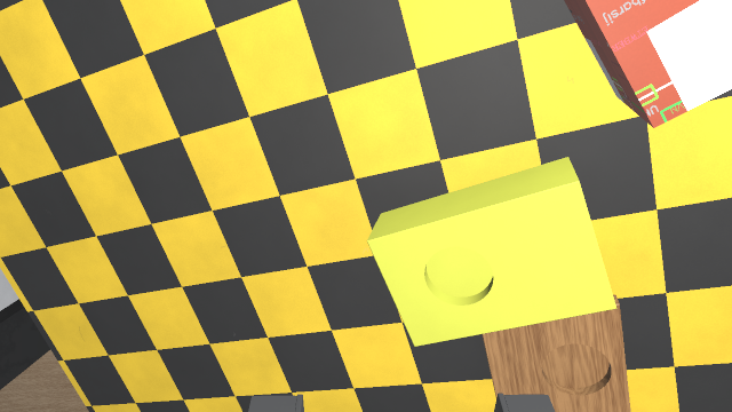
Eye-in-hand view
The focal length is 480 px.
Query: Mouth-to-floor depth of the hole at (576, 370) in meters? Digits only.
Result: 0.007
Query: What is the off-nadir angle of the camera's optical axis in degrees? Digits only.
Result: 27
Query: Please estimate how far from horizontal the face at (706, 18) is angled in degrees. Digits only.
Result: 0
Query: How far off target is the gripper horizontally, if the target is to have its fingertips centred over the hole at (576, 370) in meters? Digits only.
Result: 0.146
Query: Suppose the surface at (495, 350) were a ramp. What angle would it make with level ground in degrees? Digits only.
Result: 0
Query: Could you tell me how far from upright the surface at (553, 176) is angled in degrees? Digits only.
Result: 0
